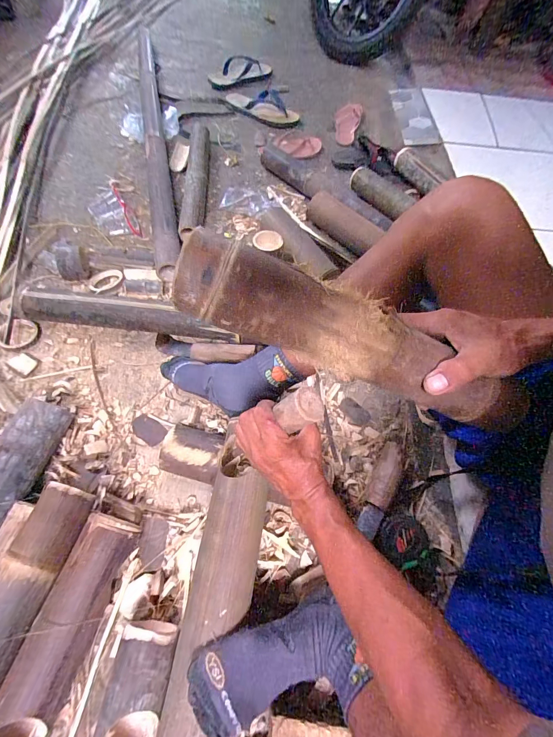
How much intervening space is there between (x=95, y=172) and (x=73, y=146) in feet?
0.490

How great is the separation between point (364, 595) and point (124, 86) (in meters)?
1.679

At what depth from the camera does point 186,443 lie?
52.8cm

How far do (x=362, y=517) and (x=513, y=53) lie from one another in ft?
7.022

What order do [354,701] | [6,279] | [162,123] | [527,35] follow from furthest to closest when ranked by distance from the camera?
[527,35] → [162,123] → [6,279] → [354,701]

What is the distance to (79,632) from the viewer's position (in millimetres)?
395

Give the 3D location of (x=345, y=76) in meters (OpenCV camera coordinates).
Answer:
(0.289, -1.218, 1.352)

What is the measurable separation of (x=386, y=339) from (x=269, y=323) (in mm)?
100

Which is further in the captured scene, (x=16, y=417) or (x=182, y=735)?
(x=16, y=417)

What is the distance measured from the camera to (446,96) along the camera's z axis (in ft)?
3.957

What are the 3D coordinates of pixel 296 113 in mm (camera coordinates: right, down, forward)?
(76, -965, 1224)

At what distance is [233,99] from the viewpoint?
1.205 metres

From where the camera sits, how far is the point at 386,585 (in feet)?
1.001

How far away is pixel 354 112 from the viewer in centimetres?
117.4

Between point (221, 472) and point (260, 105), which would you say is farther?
point (260, 105)

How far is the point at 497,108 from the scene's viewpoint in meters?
1.165

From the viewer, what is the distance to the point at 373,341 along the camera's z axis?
0.864 ft

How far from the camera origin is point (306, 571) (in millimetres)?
500

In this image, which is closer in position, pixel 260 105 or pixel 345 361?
pixel 345 361

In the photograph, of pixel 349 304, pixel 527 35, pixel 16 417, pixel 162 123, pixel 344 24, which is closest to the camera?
pixel 349 304

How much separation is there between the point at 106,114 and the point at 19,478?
1.214m

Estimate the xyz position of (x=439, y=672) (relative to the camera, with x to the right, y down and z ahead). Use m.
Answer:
(0.125, 0.233, 0.249)

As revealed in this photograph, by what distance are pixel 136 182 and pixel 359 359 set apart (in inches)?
37.93
